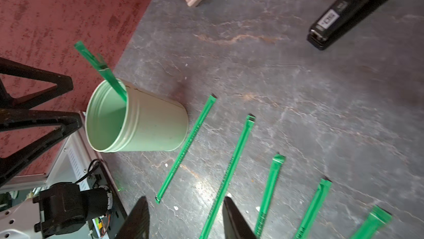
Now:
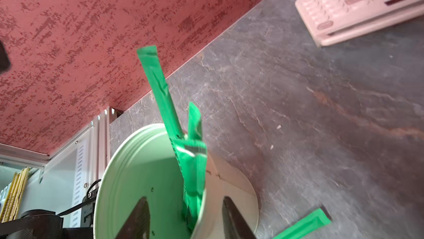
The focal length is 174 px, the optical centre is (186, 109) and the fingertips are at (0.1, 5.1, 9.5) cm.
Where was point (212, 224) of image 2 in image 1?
[136, 107]
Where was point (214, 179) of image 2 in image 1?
[134, 91]
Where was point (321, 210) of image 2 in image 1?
[211, 95]
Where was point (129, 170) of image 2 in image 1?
[101, 118]
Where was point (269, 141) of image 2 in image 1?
[184, 75]
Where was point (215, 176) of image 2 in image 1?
[134, 89]
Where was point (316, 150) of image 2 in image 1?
[205, 68]
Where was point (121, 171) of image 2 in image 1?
[95, 118]
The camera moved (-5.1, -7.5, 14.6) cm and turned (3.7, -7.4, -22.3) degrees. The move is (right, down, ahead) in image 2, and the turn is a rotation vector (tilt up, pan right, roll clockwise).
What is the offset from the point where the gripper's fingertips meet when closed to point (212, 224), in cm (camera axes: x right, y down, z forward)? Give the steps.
Match in image 1: (136, 107)
Lens distortion: small, but non-square pixels can throw off triangulation
Depth by eye ≈ 11.0 cm
Right of the camera ≈ 1.6 cm
Down from the camera ≈ 6.8 cm
From the fingertips = (right, down, depth) - fingertips = (1.6, 6.8, 11.0) - (0.1, 5.1, 9.5) = (1.5, 1.7, 1.5) cm
Between the fingers? no
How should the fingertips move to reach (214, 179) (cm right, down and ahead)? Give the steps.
Match in image 1: (134, 91)
Lens distortion: small
With the camera's turn undone = (134, 91) rotated by (-3.7, 7.4, 22.3) degrees = (166, 89)
Shift in y = 89 - 179 = -90 px
Pixels from centre = 89 - 109 = -20 px
Depth = (focal length * move down - pixels from centre * move ahead) / shift = (174 * (-7.5) - (-20) * 14.6) / (-90) = (-1305 - (-292)) / (-90) = -1013 / (-90) = 11.3 cm
Right of the camera ≈ 1.8 cm
Down from the camera ≈ 4.2 cm
From the fingertips = (right, down, depth) - fingertips = (1.8, 4.2, 11.3) - (0.1, 5.1, 9.5) = (1.7, -0.9, 1.8) cm
Between the fingers? no
